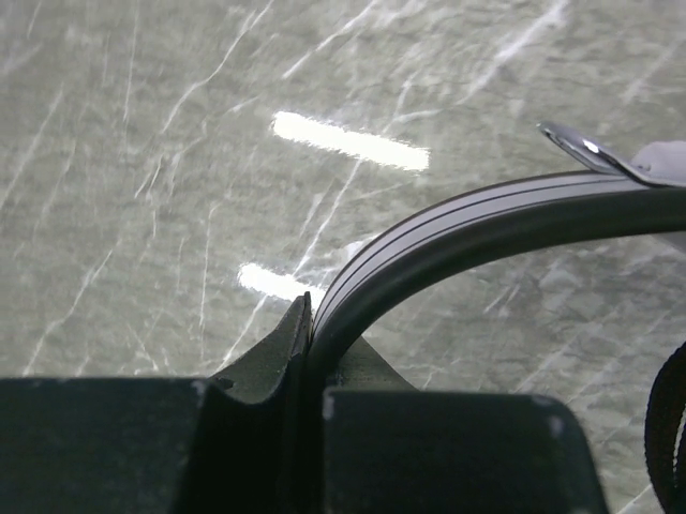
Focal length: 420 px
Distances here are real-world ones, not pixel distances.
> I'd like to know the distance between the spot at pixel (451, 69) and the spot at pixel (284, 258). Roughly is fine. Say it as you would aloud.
Seven inches
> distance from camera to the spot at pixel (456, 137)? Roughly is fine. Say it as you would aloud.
Eleven inches
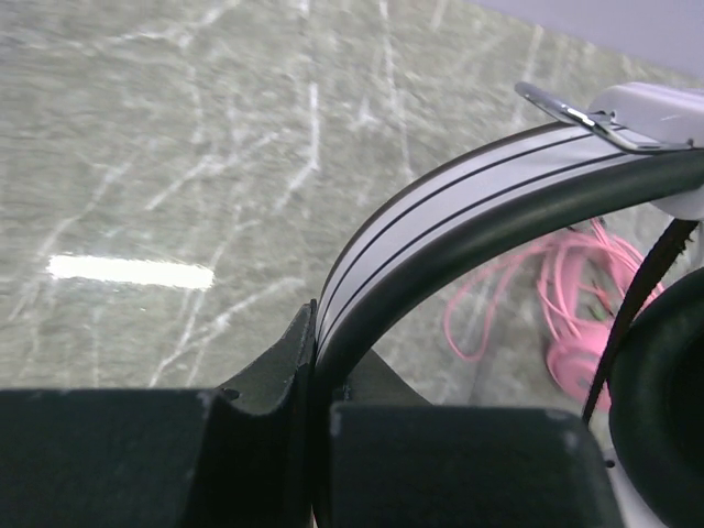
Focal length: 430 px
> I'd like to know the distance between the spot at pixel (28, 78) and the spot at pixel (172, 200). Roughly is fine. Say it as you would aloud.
Seven inches
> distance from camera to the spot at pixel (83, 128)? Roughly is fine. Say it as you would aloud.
Sixteen inches
